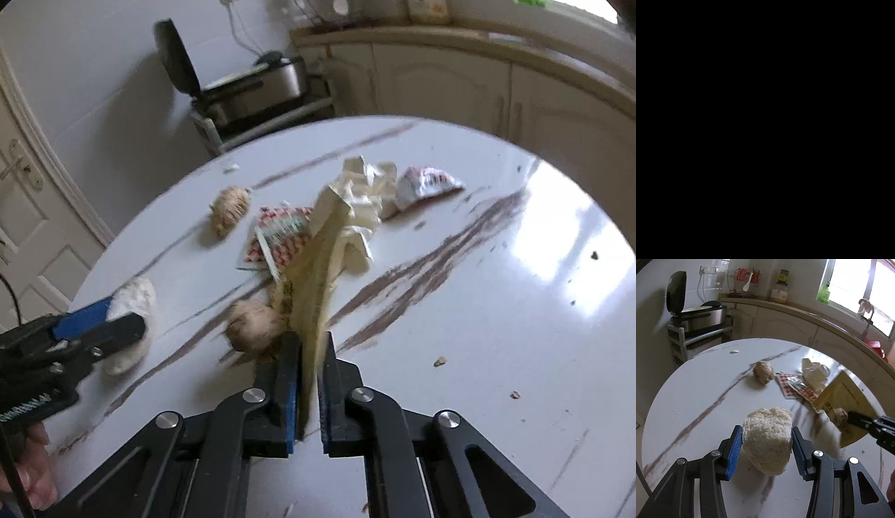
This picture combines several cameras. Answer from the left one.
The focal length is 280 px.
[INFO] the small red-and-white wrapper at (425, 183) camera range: 20.6cm
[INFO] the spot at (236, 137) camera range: 76.9cm
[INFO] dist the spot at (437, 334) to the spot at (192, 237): 22.6cm
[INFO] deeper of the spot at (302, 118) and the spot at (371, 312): the spot at (302, 118)
